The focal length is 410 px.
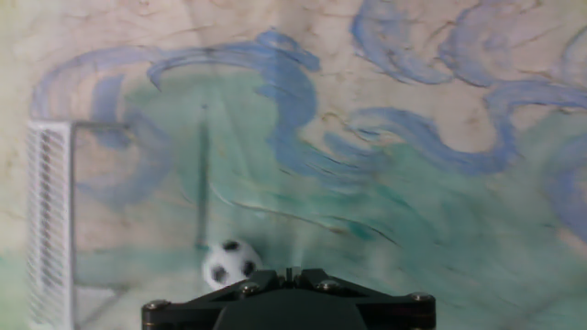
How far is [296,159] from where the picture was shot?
0.270m

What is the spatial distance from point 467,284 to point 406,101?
0.125 m

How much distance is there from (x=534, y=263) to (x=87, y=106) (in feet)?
1.009

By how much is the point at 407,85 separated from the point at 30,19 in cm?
25.0

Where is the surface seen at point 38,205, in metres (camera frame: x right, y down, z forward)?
(-0.172, 0.030, 0.278)

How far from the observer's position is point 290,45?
266 millimetres

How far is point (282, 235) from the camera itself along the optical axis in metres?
0.273

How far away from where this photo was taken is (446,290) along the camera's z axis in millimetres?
270

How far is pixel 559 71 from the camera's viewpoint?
10.26 inches

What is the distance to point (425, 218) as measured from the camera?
268 mm

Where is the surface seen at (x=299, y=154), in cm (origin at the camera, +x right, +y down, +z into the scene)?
(0.2, -0.4, 27.0)

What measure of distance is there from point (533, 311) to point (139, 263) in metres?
0.260

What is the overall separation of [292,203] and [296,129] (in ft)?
0.160

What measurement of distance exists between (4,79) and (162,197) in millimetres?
131

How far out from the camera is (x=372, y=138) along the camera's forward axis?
10.52 inches

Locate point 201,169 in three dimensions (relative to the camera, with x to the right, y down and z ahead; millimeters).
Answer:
(-62, 5, 273)

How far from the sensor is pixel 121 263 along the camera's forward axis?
277 millimetres

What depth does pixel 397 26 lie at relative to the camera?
26.3cm
